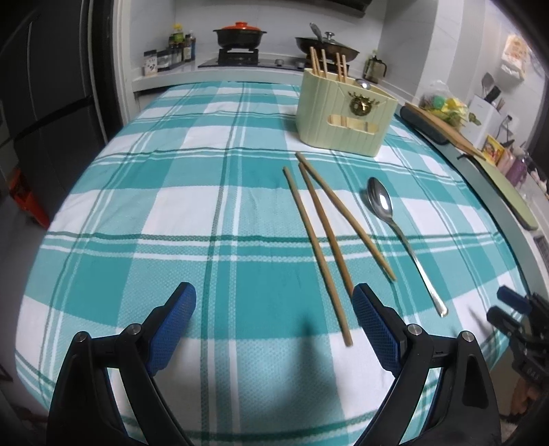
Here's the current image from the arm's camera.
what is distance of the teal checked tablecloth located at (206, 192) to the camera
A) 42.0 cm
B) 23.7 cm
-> B
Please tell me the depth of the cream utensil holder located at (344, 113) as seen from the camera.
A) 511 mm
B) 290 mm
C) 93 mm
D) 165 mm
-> B
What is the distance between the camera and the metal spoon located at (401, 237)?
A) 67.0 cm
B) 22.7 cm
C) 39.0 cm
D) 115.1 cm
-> B
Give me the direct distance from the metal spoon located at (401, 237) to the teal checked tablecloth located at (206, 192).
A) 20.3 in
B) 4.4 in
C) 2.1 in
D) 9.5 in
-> D
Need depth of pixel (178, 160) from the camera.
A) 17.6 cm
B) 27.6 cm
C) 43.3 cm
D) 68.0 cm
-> B
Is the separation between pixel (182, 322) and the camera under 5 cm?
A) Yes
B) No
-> B
